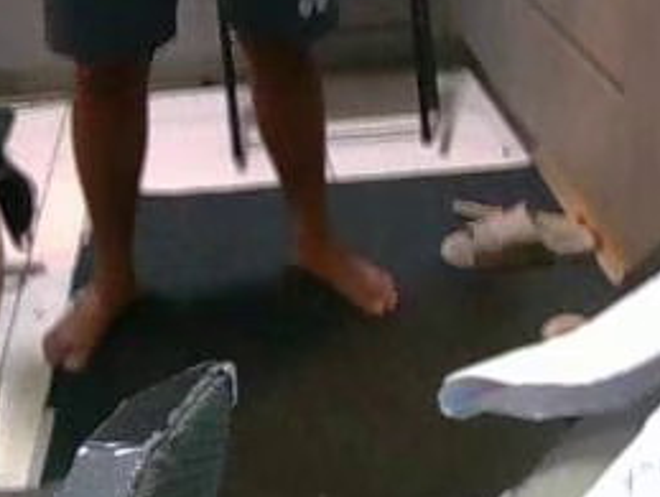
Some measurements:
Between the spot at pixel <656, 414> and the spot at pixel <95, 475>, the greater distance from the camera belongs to the spot at pixel <656, 414>.
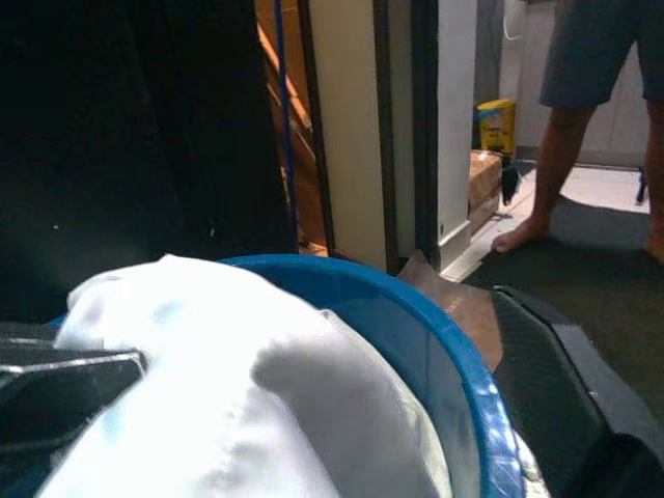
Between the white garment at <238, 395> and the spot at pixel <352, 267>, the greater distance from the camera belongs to the spot at pixel <352, 267>.
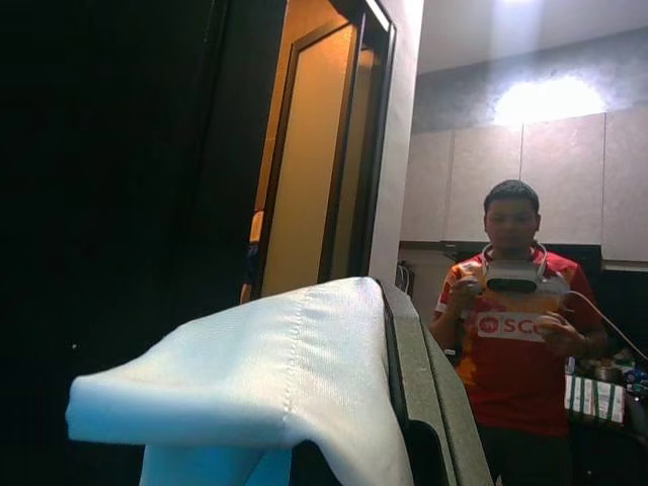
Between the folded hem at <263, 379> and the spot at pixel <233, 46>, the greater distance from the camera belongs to the spot at pixel <233, 46>.
